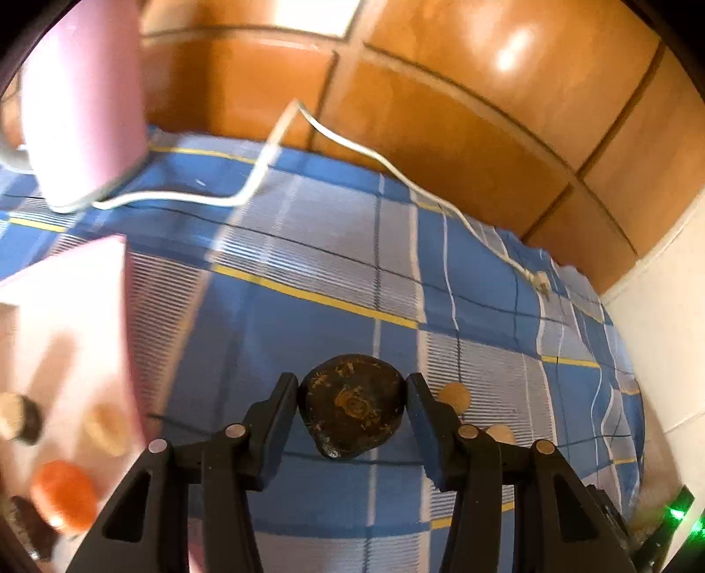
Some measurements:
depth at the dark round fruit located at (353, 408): 0.107 metres
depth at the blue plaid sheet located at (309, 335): 0.178 metres
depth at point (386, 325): 0.206 metres
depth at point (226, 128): 0.279 metres
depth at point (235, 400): 0.139 metres
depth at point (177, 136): 0.243 metres
